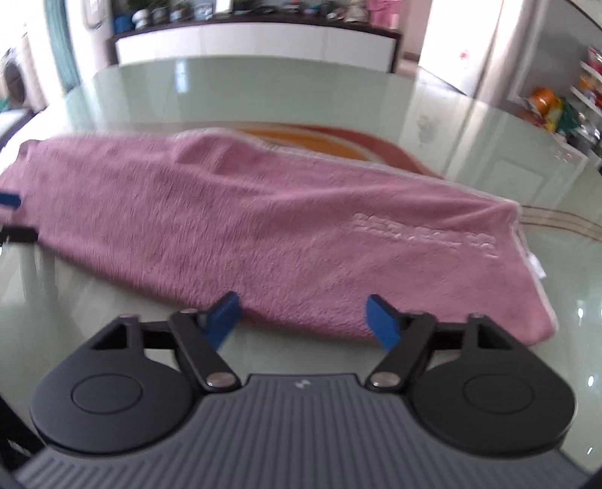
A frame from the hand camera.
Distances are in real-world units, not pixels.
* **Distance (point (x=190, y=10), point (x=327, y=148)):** 2.03 m.
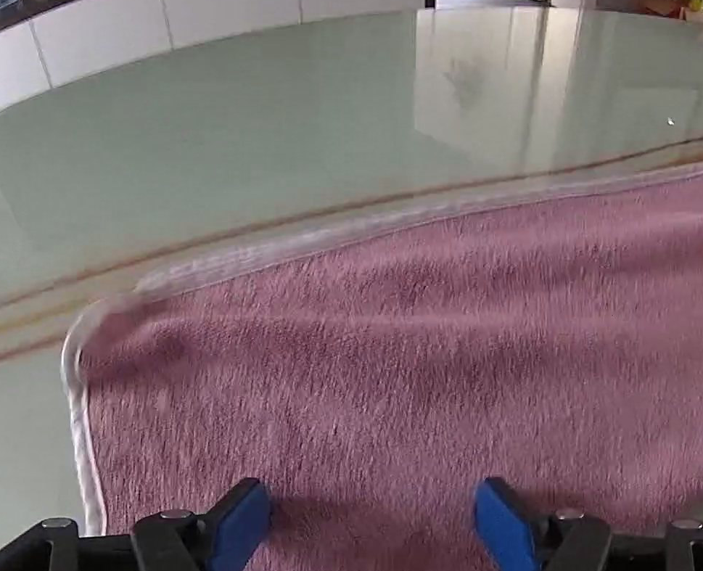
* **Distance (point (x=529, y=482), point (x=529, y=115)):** 0.25 m.
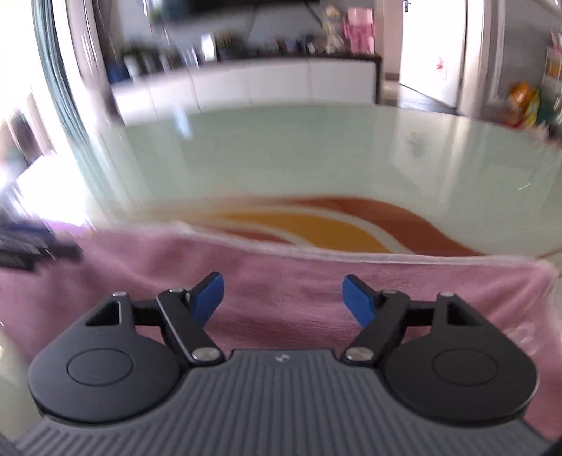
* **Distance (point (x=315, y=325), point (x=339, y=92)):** 1.44 m.
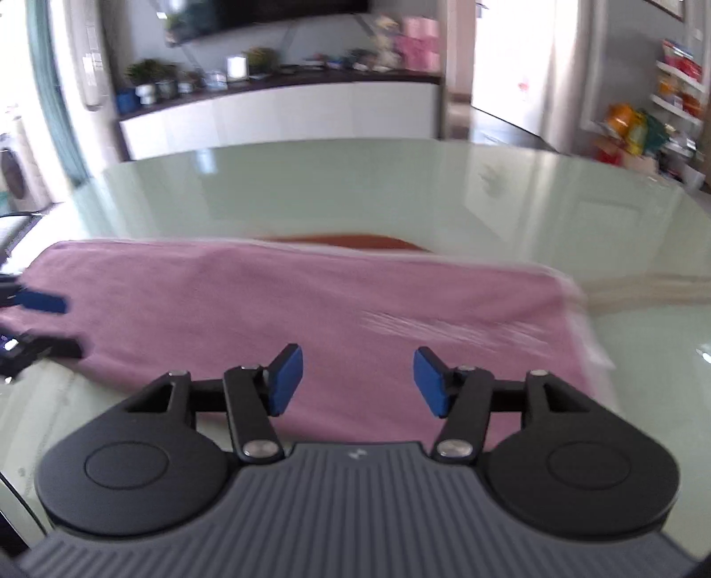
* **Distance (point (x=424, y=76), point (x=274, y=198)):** 1.28 m.
